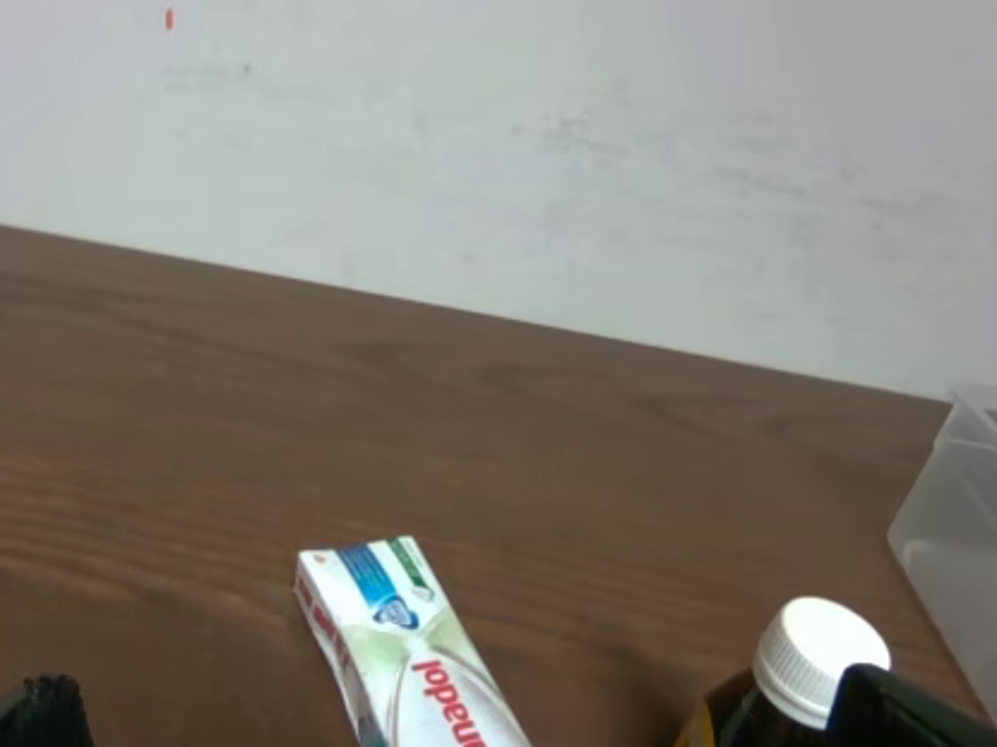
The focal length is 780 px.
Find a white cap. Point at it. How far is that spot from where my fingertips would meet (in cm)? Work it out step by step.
Where the fingertips would meet: at (435, 710), depth ≈ 9.5 cm
White cap: at (822, 637), depth ≈ 20.8 cm
Ahead = object depth - fingertip depth = 20.8 - 9.5 = 11.3 cm
Right of the fingertips ≈ 10.2 cm
Down from the fingertips ≈ 2.1 cm
Total distance = sqrt(ahead^2 + right^2 + down^2) = sqrt(11.3^2 + 10.2^2 + 2.1^2) = 15.4 cm
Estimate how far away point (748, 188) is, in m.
0.560
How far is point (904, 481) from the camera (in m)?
0.523
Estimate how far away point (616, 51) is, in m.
0.516
